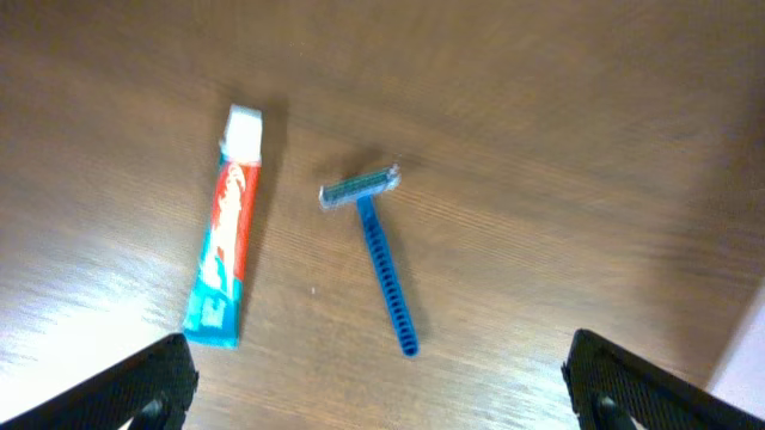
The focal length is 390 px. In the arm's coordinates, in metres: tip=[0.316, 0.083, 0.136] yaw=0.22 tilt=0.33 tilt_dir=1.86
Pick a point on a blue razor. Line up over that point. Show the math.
Blue razor: pixel (356, 190)
Spot straight below the gripper: (388, 243)
Error right in the picture ≈ -0.017 m
Error up in the picture ≈ 0.033 m
Picture right, in the arm's axes = (cos(yaw), sin(yaw)) = (cos(0.22), sin(0.22)) = (0.976, 0.218)
Picture up, in the arm's axes = (-sin(yaw), cos(yaw)) = (-0.218, 0.976)
Move = error right × picture right + error up × picture up = -0.017 × (0.976, 0.218) + 0.033 × (-0.218, 0.976) = (-0.024, 0.029) m
New position = tip + move = (0.316, 0.083) + (-0.024, 0.029) = (0.292, 0.112) m
Distance to move = √((-0.024)² + 0.029²) = 0.038 m
Lined up before moving (within 0.02 m)? 0.038 ≥ 0.02, so no
